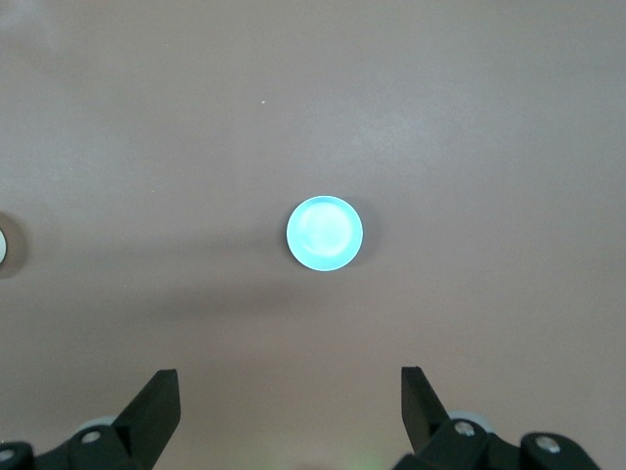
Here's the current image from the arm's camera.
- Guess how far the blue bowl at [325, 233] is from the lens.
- 0.636 metres
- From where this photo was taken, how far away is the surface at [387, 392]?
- 0.686 metres
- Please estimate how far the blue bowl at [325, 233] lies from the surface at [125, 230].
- 0.346 metres
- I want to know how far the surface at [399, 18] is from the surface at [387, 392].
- 0.630 metres
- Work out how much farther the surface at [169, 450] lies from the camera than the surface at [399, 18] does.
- 0.139 metres
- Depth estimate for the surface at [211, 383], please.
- 0.694 metres
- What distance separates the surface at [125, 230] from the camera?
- 0.653 metres
